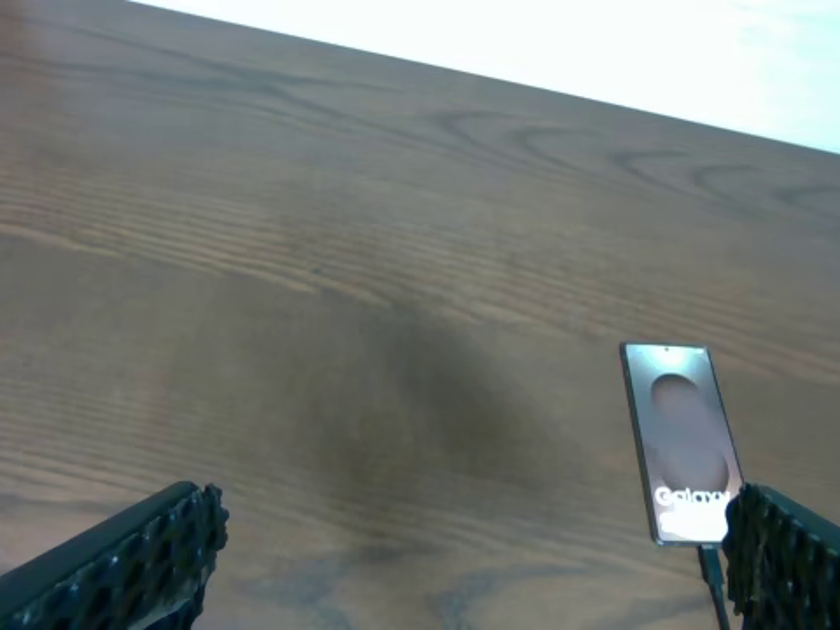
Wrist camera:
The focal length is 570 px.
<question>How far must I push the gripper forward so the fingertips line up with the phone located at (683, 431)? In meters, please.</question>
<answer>0.291</answer>
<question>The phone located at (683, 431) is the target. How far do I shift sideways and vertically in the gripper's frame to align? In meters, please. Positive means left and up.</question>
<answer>-0.164, -0.206</answer>
